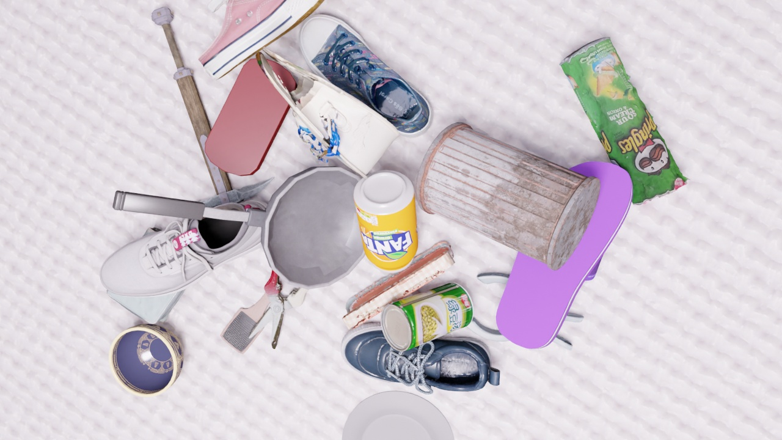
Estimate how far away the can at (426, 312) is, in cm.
78.3
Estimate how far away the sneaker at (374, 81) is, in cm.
78.8
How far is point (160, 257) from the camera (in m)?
0.75
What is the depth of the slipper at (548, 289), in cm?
77.2
